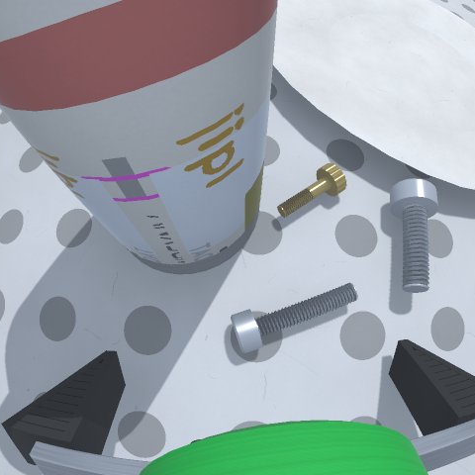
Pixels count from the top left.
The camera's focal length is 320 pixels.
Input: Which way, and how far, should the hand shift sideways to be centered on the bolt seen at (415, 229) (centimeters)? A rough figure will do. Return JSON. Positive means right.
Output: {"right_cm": 7}
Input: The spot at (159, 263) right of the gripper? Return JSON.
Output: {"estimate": false}
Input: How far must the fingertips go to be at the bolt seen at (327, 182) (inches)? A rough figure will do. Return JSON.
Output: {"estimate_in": 3}
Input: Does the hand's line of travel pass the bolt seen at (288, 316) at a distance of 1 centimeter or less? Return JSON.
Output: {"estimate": false}
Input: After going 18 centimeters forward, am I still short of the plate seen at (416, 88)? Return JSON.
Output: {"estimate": false}
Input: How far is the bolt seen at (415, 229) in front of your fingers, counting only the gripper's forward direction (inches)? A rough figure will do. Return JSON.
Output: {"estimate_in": 1}
